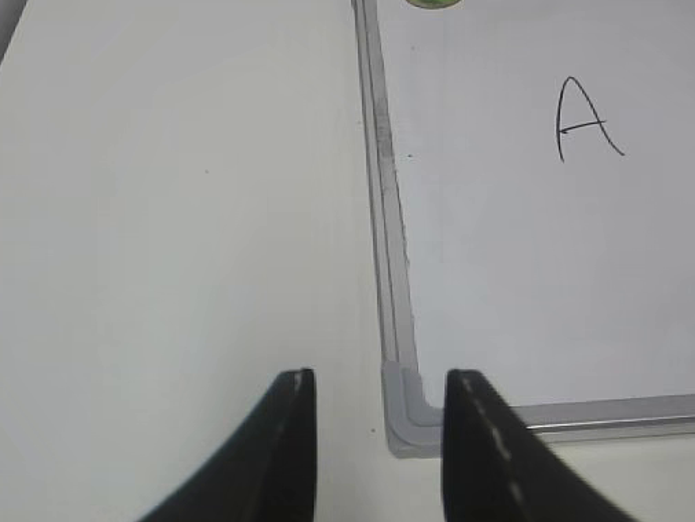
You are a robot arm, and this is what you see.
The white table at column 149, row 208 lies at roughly 0.468 m from the camera.
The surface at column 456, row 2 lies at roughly 0.569 m from the camera.
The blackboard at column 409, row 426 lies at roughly 0.359 m from the camera.
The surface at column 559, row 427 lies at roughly 0.352 m from the camera.
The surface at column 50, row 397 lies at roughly 0.391 m from the camera.
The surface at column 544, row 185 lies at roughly 0.446 m from the camera.
